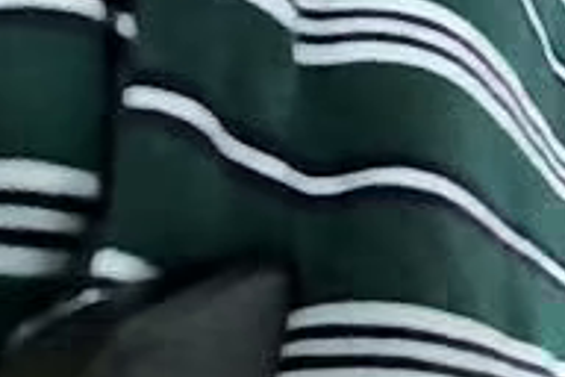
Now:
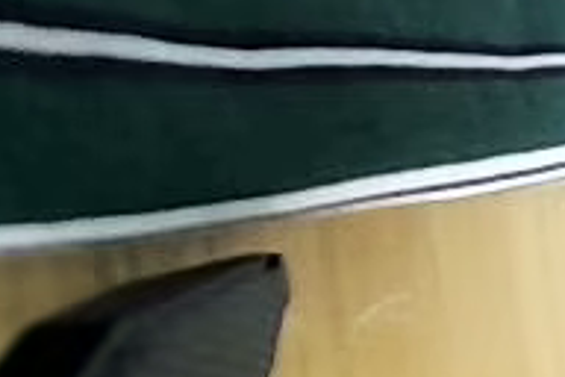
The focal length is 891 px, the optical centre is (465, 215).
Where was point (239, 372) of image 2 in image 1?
on the gripper
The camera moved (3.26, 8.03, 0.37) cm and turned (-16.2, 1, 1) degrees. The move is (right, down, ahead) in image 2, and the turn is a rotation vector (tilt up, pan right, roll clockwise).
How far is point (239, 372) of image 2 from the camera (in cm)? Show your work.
In image 1: it moves with the camera, so can't triangulate
Estimated depth ≈ 9.1 cm
